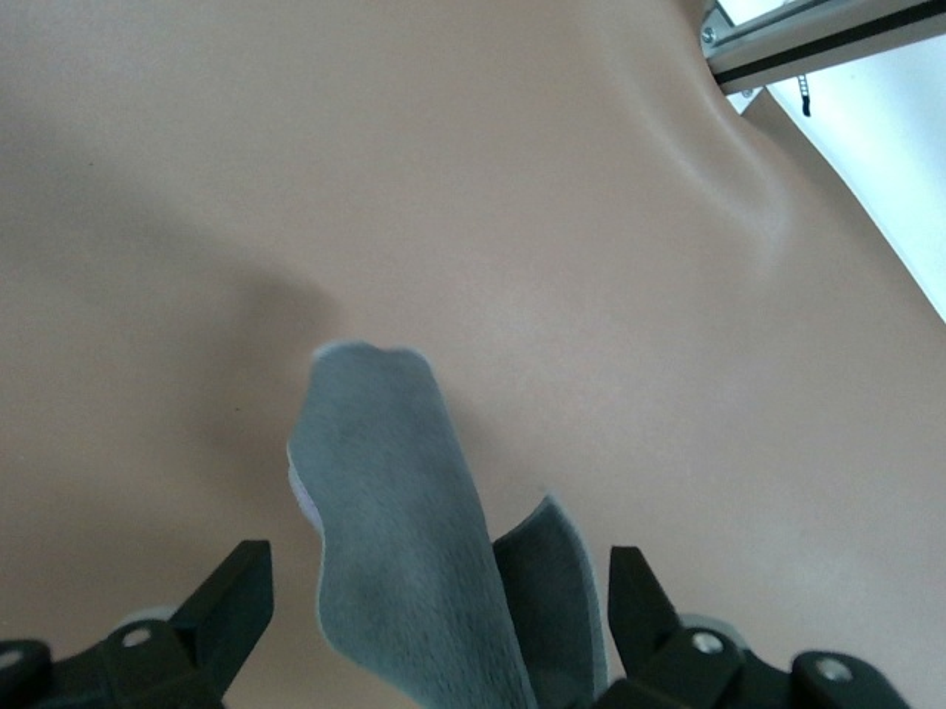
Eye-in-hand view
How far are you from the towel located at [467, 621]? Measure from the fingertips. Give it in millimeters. 14 millimeters.
